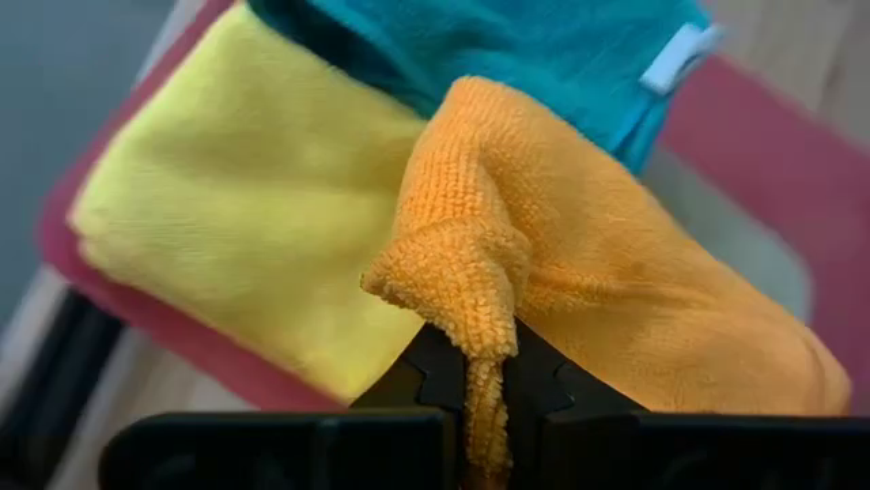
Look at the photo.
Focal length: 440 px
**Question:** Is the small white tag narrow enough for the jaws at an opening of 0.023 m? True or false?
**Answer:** True.

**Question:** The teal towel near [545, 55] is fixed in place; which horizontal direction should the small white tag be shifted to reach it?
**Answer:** Left.

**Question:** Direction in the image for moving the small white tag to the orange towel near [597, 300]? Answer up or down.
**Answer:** Down.

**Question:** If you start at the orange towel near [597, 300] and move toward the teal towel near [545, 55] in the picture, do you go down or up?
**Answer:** Up.

